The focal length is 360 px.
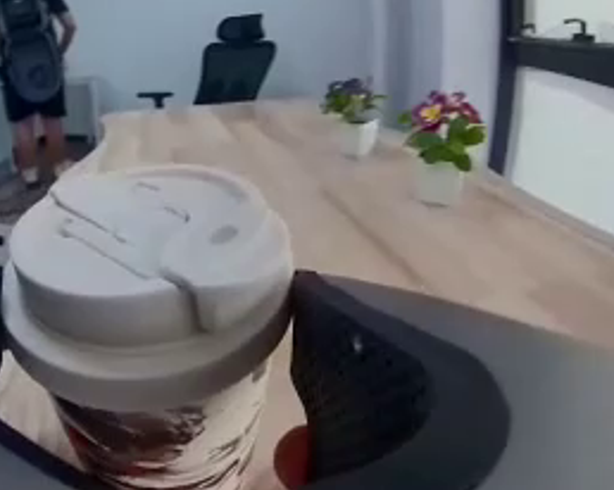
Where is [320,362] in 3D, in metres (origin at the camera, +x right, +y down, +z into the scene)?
(0.004, 0.028, 0.094)

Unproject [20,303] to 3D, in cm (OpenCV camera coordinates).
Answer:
(-6.5, 2.0, 7.1)

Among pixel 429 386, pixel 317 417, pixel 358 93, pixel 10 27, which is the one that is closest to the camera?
pixel 429 386

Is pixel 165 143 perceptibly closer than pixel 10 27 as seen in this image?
Yes

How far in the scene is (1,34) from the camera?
1.43m

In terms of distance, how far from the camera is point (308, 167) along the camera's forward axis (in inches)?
27.12

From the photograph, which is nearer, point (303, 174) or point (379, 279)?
point (379, 279)

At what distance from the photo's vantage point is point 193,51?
96.37 inches

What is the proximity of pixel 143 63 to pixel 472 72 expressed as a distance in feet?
7.88

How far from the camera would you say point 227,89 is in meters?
1.97

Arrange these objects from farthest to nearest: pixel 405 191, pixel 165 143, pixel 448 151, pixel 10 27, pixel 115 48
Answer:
pixel 115 48 → pixel 10 27 → pixel 165 143 → pixel 405 191 → pixel 448 151

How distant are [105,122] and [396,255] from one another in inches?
38.01

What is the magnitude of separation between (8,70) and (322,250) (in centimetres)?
248.2

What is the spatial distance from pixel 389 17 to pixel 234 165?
72.98 inches

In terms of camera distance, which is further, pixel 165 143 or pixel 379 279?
pixel 165 143

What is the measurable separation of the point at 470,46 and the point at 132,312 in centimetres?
178.1

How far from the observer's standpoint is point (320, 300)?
0.291 feet

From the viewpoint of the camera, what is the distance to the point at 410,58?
6.777 ft

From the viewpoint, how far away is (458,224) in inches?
20.33

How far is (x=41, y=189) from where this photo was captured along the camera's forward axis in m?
2.15

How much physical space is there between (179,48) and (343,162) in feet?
7.94

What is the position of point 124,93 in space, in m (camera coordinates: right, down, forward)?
(-1.515, -1.257, 2.640)

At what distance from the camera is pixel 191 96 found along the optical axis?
2.64 metres
